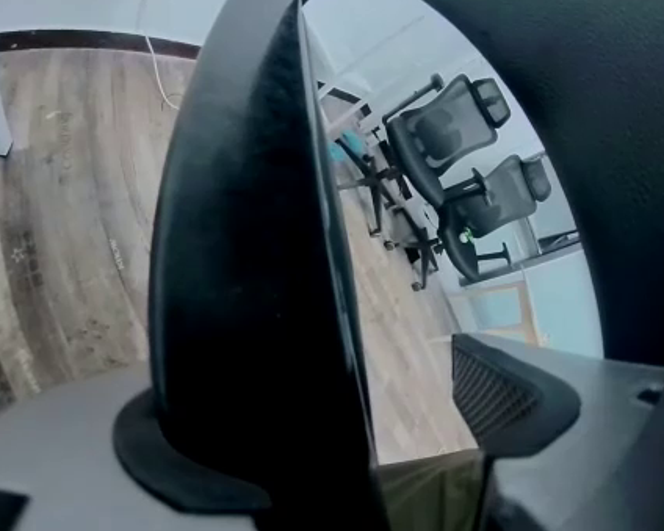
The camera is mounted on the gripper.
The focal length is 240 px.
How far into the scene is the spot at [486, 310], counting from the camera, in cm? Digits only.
234.2
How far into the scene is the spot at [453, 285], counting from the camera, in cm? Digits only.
225.4
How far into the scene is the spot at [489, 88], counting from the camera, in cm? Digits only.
107.2
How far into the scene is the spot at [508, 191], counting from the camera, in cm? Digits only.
137.3
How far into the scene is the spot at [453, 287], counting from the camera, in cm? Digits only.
225.0
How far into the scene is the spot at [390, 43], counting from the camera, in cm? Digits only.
66.2
